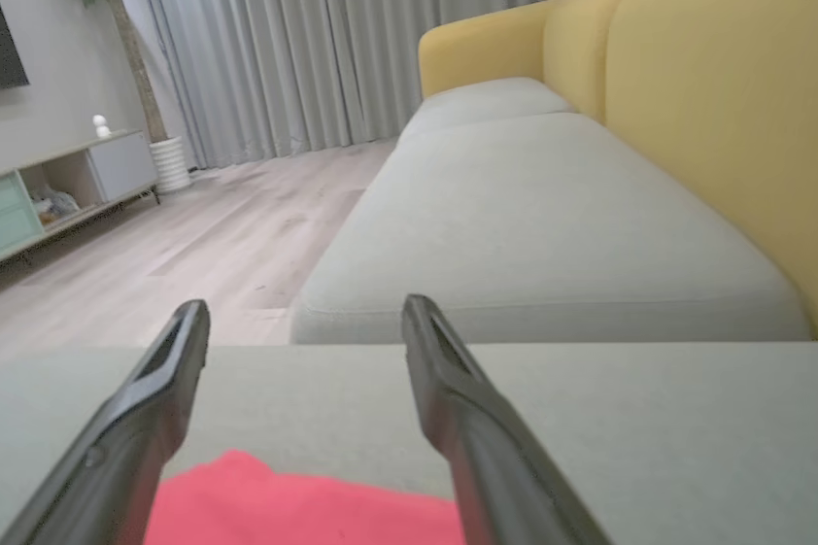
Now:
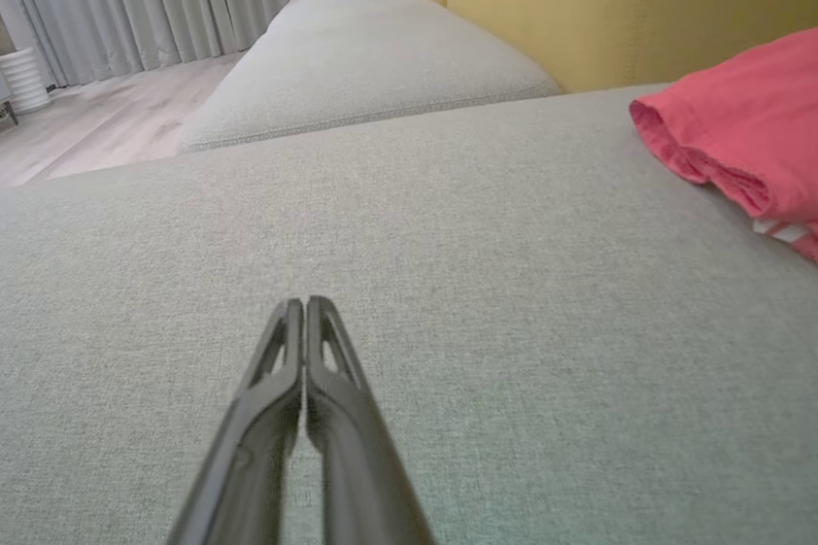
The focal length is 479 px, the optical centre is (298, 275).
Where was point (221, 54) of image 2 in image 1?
[350, 144]
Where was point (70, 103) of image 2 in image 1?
[207, 186]
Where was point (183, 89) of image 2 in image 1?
[310, 181]
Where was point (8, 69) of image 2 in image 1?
[158, 155]
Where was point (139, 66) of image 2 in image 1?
[272, 153]
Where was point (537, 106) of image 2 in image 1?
[811, 394]
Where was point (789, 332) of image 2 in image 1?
out of view
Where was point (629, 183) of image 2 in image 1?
out of view
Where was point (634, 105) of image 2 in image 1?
out of view
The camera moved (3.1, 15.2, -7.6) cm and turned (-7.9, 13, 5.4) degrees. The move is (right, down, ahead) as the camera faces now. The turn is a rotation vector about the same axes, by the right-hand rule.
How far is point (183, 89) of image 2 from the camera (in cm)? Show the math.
Same point in image 1: (310, 181)
Lens distortion: small
With the camera's turn undone = (310, 181) rotated by (7.9, -13, -5.4) degrees = (185, 111)
Disparity in y = 111 - 89 = 22 px
Pixels from centre = 111 - 275 = -164 px
Depth = (focal length * move down - pixels from centre * move ahead) / disparity = (479 * 15.2 - (-164) * (-7.6)) / 22 = (7280.8 - 1246.4) / 22 = 6034.4 / 22 = 274.3 cm
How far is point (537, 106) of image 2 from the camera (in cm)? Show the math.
Same point in image 1: (811, 394)
Lens distortion: too large to triangulate
Depth ≈ 41.8 cm
